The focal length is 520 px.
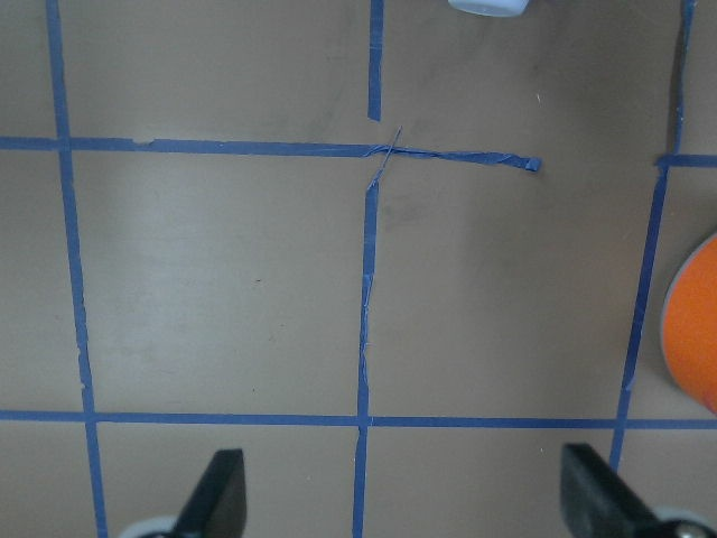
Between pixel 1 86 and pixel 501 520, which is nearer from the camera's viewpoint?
pixel 1 86

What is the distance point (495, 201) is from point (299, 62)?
0.19 m

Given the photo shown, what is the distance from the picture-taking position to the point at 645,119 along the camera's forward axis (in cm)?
41.1

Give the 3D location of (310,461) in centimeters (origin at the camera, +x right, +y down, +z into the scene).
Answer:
(-4.4, 17.3, 47.2)

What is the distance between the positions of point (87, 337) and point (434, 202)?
31.3 centimetres

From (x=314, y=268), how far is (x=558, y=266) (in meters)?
0.20

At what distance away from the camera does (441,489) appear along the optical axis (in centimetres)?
48.1

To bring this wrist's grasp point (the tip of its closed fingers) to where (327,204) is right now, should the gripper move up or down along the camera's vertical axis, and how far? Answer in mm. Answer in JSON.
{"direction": "up", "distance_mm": 111}

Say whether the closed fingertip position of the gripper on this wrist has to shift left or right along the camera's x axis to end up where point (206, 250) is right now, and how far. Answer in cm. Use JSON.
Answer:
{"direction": "left", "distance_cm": 13.8}

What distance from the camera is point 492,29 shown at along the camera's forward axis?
395 mm

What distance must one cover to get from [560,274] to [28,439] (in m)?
0.49

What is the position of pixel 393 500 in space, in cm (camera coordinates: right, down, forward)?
(3.1, 21.3, 48.2)

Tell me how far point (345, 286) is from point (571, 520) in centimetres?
31.0

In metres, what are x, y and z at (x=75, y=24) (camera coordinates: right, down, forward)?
(-0.213, -0.185, 0.388)

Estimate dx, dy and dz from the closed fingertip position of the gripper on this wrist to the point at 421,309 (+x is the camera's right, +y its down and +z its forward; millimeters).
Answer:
(40, -25, 282)

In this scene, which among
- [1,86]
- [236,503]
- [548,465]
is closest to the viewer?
[236,503]

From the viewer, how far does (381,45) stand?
39.6 cm

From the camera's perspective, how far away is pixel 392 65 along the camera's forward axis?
1.308ft

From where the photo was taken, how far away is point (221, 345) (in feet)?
1.46

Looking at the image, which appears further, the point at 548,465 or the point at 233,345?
the point at 548,465

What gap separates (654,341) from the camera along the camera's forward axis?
453 mm

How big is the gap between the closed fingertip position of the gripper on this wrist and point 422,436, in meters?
0.32

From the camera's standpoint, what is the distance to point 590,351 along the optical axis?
1.488 ft

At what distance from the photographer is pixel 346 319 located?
1.454ft

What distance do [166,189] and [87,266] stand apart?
0.09m

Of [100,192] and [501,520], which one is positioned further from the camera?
[501,520]

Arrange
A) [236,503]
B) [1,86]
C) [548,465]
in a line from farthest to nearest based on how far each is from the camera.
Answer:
[548,465]
[1,86]
[236,503]
